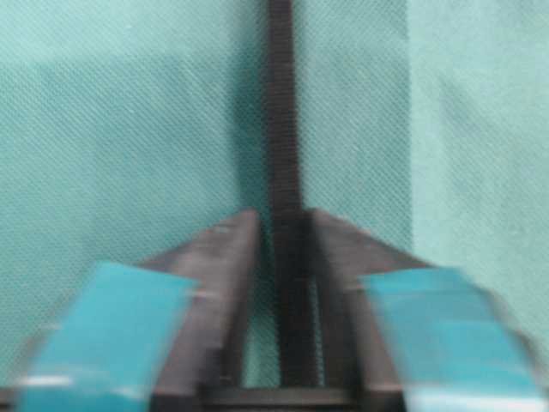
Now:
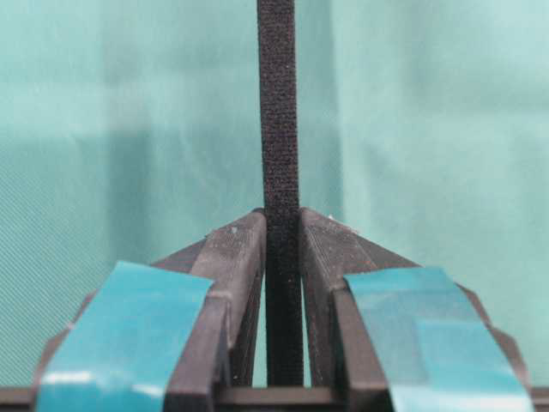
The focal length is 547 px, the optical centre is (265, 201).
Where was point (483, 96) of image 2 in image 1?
out of view
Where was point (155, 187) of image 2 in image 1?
[149, 134]
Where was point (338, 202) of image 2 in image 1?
[403, 160]
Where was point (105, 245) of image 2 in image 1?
[79, 214]
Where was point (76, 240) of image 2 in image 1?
[40, 207]
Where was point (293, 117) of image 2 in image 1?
moved
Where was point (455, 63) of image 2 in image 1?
out of view
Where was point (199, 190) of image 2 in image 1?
[209, 139]
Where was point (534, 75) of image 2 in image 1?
out of view
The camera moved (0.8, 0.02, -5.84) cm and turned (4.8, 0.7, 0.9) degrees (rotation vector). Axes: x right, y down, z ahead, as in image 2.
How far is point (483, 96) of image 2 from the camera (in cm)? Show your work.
Match in image 1: out of view, so can't triangulate
Depth by eye ≈ 21.1 cm
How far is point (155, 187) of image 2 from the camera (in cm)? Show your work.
Match in image 1: (149, 134)
Lens distortion: small
Corrected for the turn = (149, 134) rotated by (-4.8, -0.7, -0.9) degrees = (142, 182)
Shift in x = 142 - 155 = -13 px
Pixels from centre = 142 - 265 = -123 px
Depth = (focal length × move right - pixels from centre × move ahead) / shift = (547 × 0.8 - (-123) × (-5.84)) / (-13) = (437.6 - 718.32) / (-13) = -280.72 / (-13) = 21.6 cm
